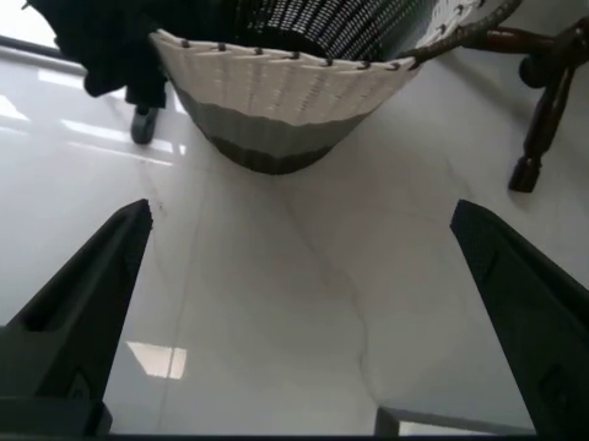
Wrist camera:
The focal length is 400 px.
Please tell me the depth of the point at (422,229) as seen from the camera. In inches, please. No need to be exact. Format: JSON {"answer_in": 35}
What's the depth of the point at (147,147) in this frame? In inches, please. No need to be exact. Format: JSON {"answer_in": 30}
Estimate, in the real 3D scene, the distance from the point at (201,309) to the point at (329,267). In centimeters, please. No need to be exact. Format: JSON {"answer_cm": 27}
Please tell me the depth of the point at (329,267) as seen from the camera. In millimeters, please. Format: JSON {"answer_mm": 815}
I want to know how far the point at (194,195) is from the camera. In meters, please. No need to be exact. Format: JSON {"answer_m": 0.77}
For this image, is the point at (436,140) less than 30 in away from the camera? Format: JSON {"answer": false}
